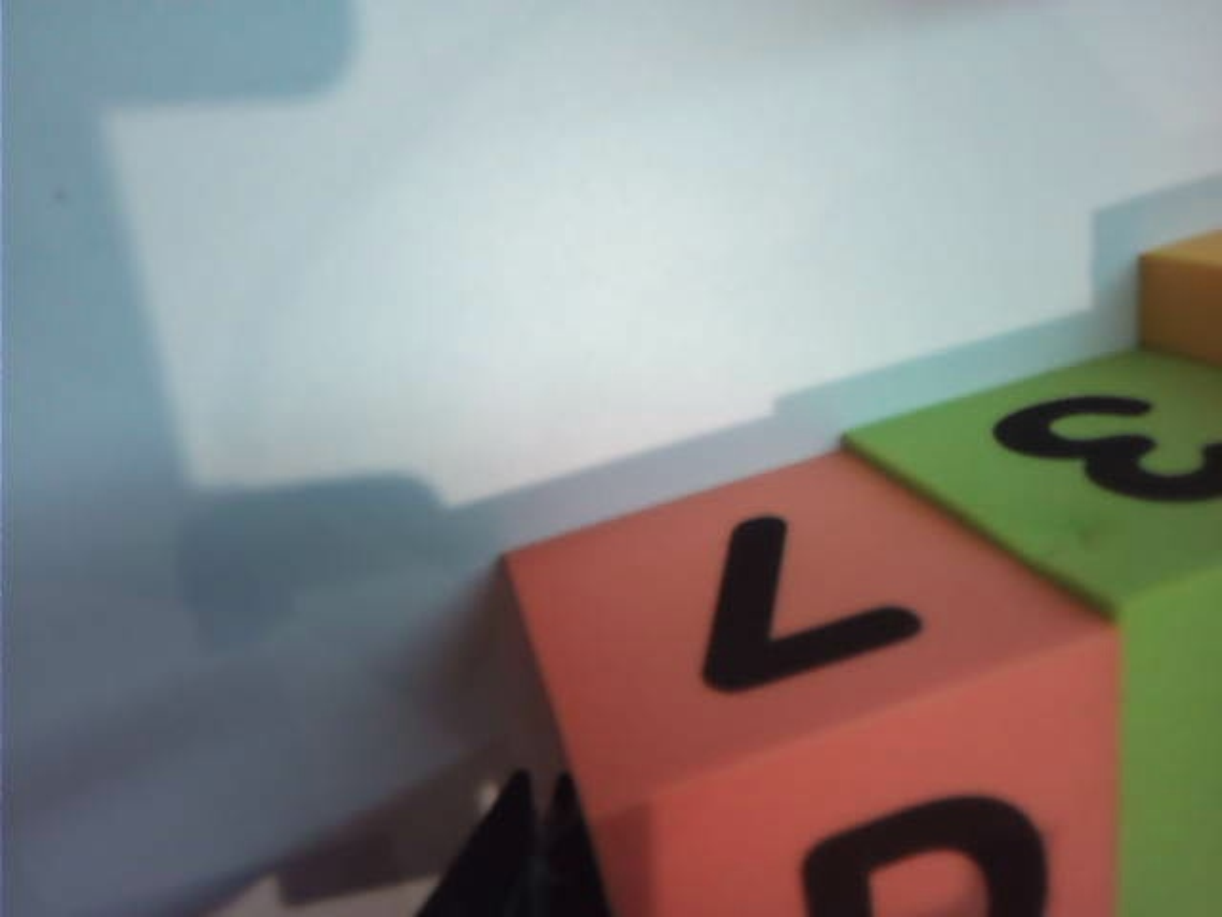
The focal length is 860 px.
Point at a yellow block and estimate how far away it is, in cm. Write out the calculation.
Position in the image: (1180, 276)
Edges: (1180, 243), (1180, 354)
Apparent size = 354 - 243 = 111 px
True size ≈ 1.6 cm
Depth = focal length · true size / apparent size = 860 · 1.6 / 111 = 12.4 cm
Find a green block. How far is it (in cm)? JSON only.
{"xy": [1121, 526], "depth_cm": 8.7}
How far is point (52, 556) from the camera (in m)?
0.100
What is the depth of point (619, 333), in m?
0.110
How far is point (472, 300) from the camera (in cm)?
10.4
